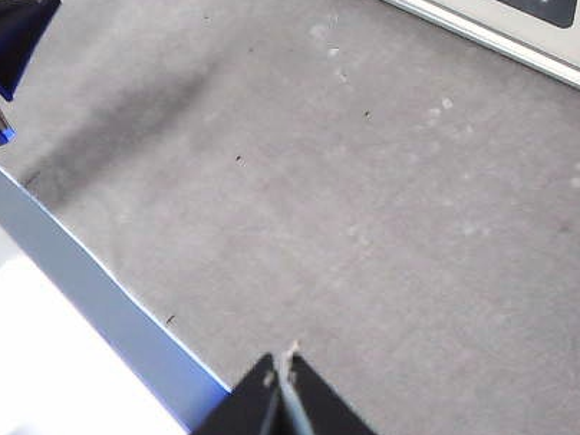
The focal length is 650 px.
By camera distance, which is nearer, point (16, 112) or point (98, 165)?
point (98, 165)

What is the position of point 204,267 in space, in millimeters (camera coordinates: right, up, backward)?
(-72, -43, -544)

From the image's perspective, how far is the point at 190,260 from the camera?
21.67 inches

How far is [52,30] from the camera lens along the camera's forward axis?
0.723 metres

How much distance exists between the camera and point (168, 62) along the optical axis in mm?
661

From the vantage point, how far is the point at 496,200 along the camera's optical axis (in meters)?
0.510

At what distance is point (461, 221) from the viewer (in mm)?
508

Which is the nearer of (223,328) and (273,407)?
(273,407)

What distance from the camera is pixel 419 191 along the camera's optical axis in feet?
1.734

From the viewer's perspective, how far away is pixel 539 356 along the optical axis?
449 millimetres

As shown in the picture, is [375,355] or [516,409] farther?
[375,355]

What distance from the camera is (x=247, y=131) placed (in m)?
0.598

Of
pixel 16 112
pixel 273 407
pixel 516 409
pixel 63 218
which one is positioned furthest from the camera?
pixel 16 112

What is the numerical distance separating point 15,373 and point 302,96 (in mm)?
348

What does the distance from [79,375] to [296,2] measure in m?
0.409

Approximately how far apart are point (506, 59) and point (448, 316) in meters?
0.237

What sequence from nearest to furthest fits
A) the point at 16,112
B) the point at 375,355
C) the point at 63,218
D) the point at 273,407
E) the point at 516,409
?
the point at 273,407, the point at 516,409, the point at 375,355, the point at 63,218, the point at 16,112

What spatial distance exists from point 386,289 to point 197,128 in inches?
9.59

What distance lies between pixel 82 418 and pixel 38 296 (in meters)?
0.124

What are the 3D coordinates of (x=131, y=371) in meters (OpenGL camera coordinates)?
(-0.128, -0.124, -0.515)

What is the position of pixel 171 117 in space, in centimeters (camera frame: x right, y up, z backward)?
(-11.4, 9.7, -62.8)

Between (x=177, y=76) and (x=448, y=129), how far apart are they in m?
0.273

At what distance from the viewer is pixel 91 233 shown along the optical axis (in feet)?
1.925
